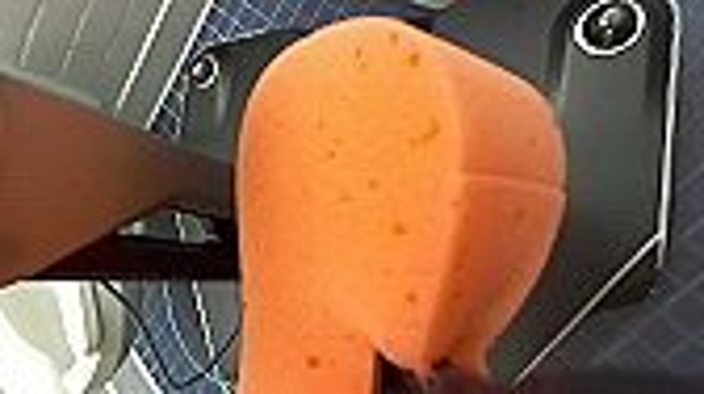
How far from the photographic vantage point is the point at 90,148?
0.517ft

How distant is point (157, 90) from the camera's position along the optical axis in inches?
42.82

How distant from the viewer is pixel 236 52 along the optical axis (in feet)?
1.927

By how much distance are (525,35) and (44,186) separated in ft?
1.434

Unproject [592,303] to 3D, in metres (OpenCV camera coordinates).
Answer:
(0.234, 0.097, 0.340)

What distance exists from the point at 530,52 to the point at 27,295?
0.938 metres

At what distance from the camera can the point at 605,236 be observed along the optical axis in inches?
13.37

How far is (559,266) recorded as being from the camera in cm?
35.4

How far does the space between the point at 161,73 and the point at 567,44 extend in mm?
1046

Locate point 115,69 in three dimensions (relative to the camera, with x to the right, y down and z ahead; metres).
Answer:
(-0.602, -0.349, 0.968)

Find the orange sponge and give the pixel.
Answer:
[400, 199]

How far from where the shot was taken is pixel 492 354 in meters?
0.378

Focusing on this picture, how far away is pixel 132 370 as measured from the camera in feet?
4.057

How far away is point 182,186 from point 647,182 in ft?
1.275

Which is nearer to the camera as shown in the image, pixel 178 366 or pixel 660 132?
pixel 660 132

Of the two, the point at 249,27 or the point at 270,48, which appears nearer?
the point at 270,48

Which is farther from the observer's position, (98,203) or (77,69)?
(77,69)

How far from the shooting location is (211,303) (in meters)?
0.541
